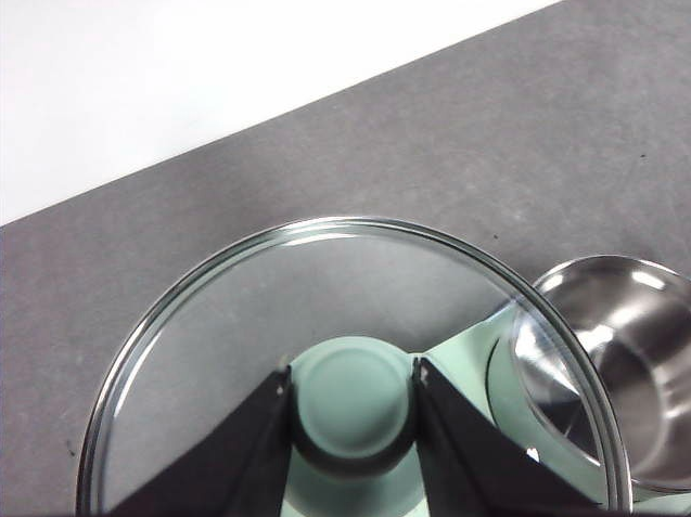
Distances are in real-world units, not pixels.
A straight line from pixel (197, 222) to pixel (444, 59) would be 404 millimeters long.
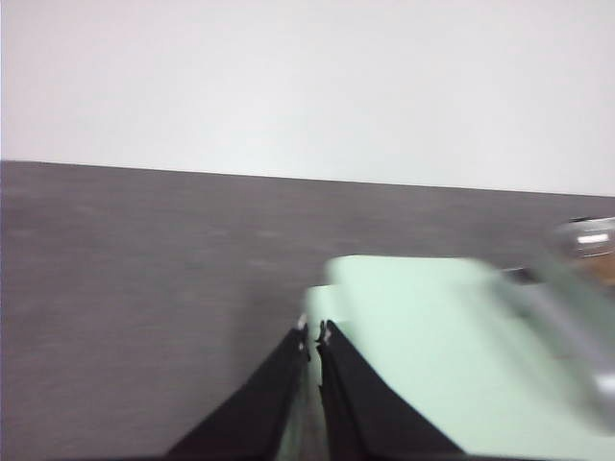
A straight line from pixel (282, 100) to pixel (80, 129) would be 324 millimeters long.
